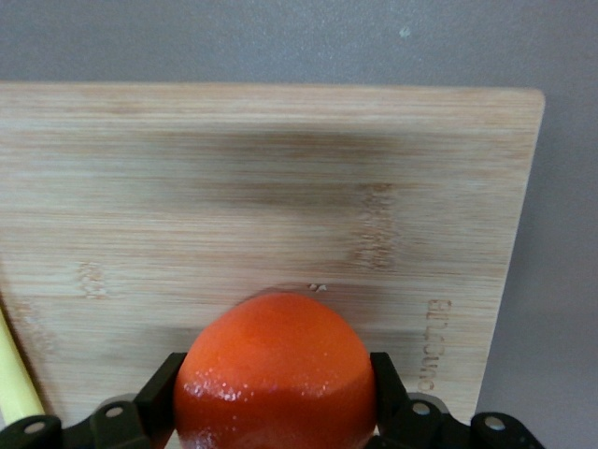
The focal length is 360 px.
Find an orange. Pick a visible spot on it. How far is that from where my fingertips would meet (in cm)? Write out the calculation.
Where the fingertips would meet: at (279, 365), depth ~ 16.4 cm
Orange: at (277, 376), depth ~ 11.3 cm
Forward = object depth - fingertip depth = 11.3 - 16.4 = -5.1 cm
Right of the fingertips ~ 0.3 cm
Down from the fingertips ~ -1.6 cm
Straight-line distance = sqrt(forward**2 + right**2 + down**2) = sqrt((-5.1)**2 + 0.3**2 + (-1.6)**2) = 5.4 cm
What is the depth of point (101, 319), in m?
0.167
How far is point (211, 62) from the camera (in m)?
0.139
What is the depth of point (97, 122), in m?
0.136
